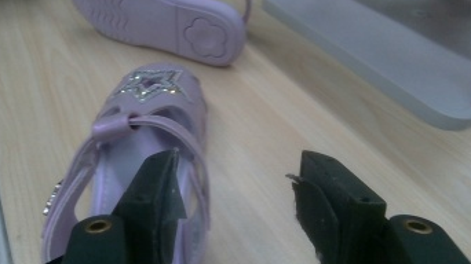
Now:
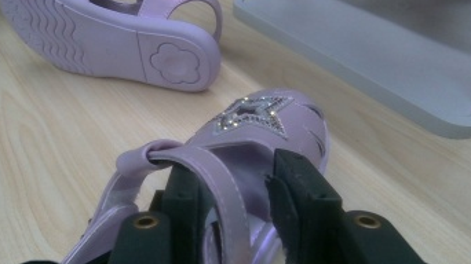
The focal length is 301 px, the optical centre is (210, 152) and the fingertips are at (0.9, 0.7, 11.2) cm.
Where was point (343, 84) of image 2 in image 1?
[352, 75]
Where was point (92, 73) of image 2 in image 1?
[131, 41]
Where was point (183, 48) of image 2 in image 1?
[214, 24]
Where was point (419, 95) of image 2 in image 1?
[418, 89]
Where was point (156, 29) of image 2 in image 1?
[193, 5]
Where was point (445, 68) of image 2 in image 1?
[447, 69]
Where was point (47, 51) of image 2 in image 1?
[95, 17]
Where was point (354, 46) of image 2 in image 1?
[366, 42]
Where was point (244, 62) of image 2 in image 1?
[266, 47]
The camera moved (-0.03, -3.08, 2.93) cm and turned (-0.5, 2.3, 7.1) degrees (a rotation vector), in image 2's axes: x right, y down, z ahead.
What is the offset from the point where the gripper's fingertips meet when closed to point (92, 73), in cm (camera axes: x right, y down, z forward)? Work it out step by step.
In image 1: (131, 41)
Lens distortion: small
Corrected for the turn = (131, 41) rotated by (0.5, -2.3, -7.1) degrees = (104, 48)
Disparity in y = 48 - 73 = -25 px
Pixels from centre = 48 - 152 = -104 px
Depth = (focal length * move down - pixels from centre * move ahead) / disparity = (301 * (-3.08) - (-104) * 2.93) / (-25) = (-927.08 - (-304.72)) / (-25) = -622.36 / (-25) = 24.9 cm
Right of the camera = (x - centre x) * depth / focal length = (92 - 210) * 24.9 / 301 = -9.8 cm
Down from the camera = (y - centre y) * depth / focal length = (73 - 152) * 24.9 / 301 = -6.5 cm
From the fingertips = (right, down, depth) - fingertips = (-9.8, -6.5, 24.9) - (0.9, 0.7, 11.2) = (-10.7, -7.2, 13.7) cm
Is that point where the fingertips would close? no
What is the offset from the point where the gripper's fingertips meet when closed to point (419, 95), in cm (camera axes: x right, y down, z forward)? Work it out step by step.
In image 1: (418, 89)
Lens distortion: small
Corrected for the turn = (418, 89) rotated by (0.5, -2.3, -7.1) degrees = (392, 64)
Disparity in y = 64 - 95 = -31 px
Pixels from centre = 64 - 152 = -88 px
Depth = (focal length * move down - pixels from centre * move ahead) / disparity = (301 * (-3.08) - (-88) * 2.93) / (-31) = (-927.08 - (-257.84)) / (-31) = -669.24 / (-31) = 21.6 cm
Right of the camera: about 15.2 cm
Down from the camera: about -4.1 cm
From the fingertips = (right, down, depth) - fingertips = (15.2, -4.1, 21.6) - (0.9, 0.7, 11.2) = (14.3, -4.8, 10.4) cm
Is that point where the fingertips would close? no
